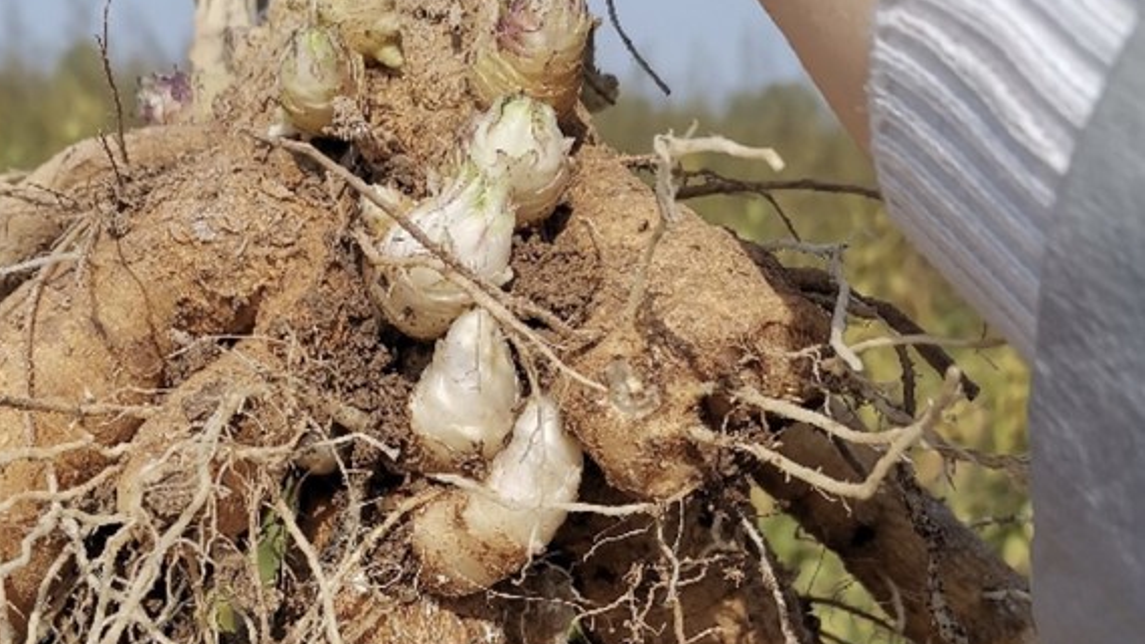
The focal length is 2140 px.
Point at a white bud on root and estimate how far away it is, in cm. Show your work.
Position in the image: (502, 508)
Edge pixels: (431, 586), (568, 433)
Size in the image = √((568 - 431)² + (586 - 433)²) = 205 px
Physical size ≈ 4.3 cm
Depth = focal length × physical size / size in the image = 2140 × 4.3 / 205 = 44.9 cm
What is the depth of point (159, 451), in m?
0.462
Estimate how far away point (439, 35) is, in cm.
47.0
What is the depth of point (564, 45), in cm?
44.2
